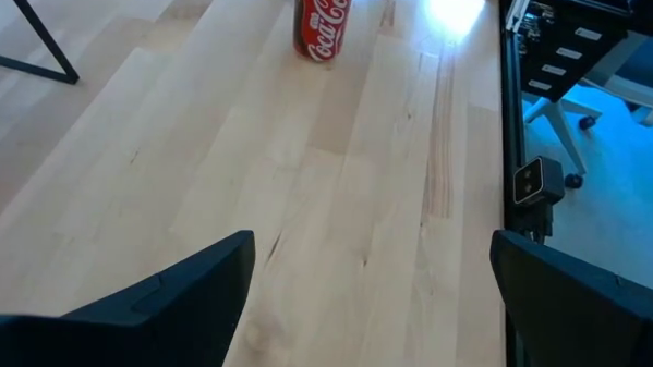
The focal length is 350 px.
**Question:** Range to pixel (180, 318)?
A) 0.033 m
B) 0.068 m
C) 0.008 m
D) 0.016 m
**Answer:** B

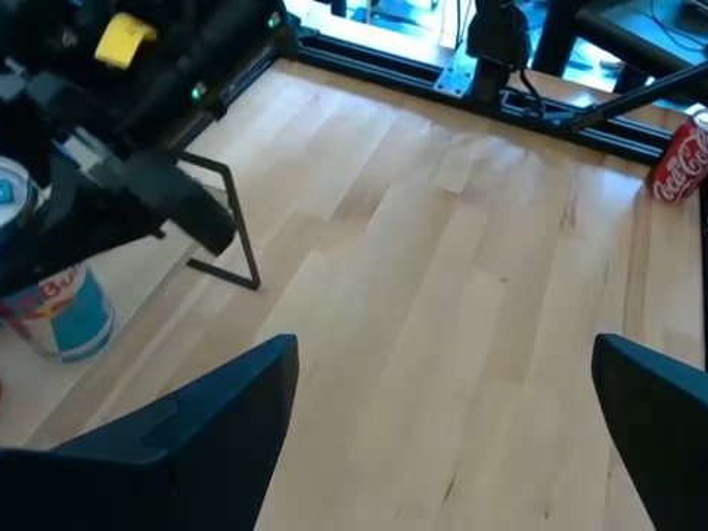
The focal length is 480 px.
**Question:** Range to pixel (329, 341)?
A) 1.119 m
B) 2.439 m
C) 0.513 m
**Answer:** C

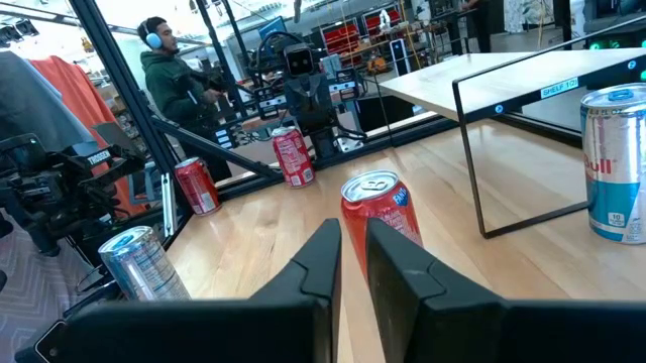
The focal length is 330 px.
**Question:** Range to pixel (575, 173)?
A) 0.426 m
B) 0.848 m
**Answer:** A

